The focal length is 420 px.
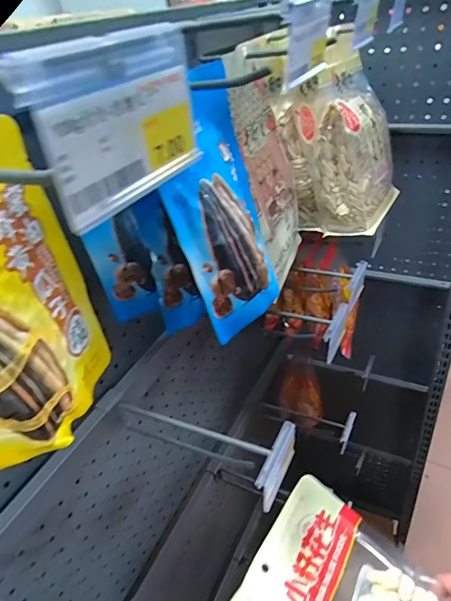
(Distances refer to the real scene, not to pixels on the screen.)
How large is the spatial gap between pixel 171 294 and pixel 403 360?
2.548 feet

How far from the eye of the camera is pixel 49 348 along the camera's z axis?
289 mm

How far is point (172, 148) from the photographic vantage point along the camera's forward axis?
0.146 metres

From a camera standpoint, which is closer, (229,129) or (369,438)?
(229,129)

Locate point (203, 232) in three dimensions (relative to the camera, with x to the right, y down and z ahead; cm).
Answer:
(-1.7, -5.1, 32.2)

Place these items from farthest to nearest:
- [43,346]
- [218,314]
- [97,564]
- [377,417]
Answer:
[377,417]
[97,564]
[218,314]
[43,346]

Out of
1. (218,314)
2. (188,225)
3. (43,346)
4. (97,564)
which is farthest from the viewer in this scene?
(97,564)

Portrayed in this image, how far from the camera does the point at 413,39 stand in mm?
623

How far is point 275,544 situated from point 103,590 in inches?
11.07

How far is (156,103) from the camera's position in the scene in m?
0.133

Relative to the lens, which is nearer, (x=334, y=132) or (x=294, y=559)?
(x=294, y=559)

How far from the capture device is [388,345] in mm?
965

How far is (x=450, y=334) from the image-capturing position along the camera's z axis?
82.0 cm

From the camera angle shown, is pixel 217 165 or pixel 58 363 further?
pixel 217 165

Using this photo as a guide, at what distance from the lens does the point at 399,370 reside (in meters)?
0.987

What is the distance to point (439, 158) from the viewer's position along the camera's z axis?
2.262 ft

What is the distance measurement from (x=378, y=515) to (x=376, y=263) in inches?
33.61

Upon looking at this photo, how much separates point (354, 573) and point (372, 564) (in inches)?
0.76

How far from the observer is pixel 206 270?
13.22 inches

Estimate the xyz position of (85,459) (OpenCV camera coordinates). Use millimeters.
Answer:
(-148, 170, 459)

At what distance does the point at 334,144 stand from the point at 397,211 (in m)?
0.326

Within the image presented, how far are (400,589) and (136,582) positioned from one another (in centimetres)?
37.8

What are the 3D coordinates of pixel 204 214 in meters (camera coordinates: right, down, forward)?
(-0.016, -0.065, 0.319)
